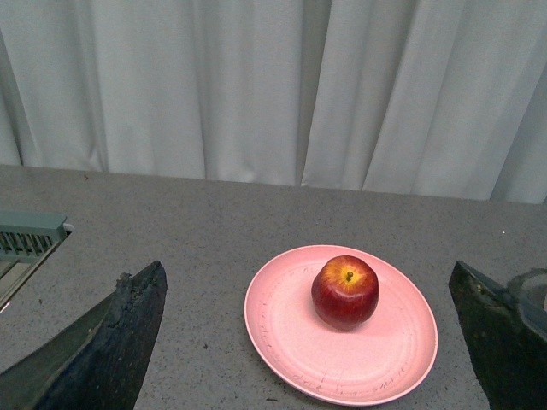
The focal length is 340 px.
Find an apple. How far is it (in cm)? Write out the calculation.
Position in the image: (344, 292)
Edge pixels: (320, 317), (370, 267)
Size in the image = √((370 − 320)² + (317 − 267)²) = 71 px
Actual size ≈ 8.3 cm
Distance = focal length × actual size / size in the image = 340 × 8.3 / 71 = 39.7 cm
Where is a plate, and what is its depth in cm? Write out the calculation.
Position in the image: (291, 342)
Edge pixels: (248, 286), (432, 364)
Size in the image = √((432 − 248)² + (364 − 286)²) = 200 px
Actual size ≈ 22.4 cm
Distance = focal length × actual size / size in the image = 340 × 22.4 / 200 = 38.1 cm
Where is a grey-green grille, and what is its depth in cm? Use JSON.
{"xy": [26, 236], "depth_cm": 57.9}
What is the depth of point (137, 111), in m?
0.655
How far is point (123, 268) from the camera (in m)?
0.494
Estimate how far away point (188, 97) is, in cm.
62.8
